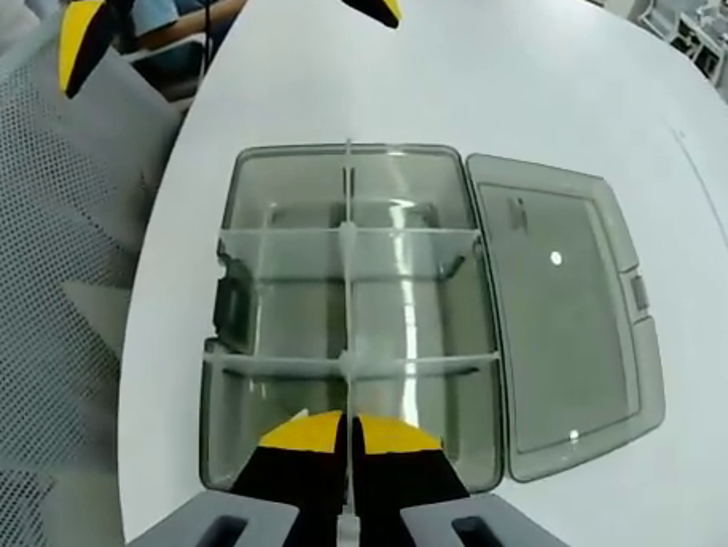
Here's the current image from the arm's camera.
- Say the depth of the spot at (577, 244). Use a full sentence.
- The spot at (577, 244) has a depth from the camera of 168 millimeters.
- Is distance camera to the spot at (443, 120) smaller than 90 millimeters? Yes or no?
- no
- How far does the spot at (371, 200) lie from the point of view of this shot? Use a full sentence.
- Measured from the camera, the spot at (371, 200) is 194 millimeters away.
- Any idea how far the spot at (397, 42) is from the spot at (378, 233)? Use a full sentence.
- The distance separating the spot at (397, 42) and the spot at (378, 233) is roughly 260 millimeters.
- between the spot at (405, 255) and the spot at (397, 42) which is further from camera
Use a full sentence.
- Of the spot at (405, 255) and the spot at (397, 42), the one with the larger depth is the spot at (397, 42).
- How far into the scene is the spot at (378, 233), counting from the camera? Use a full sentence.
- From the viewpoint of this photo, the spot at (378, 233) is 138 millimeters away.
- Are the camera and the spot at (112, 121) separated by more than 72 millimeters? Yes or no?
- yes
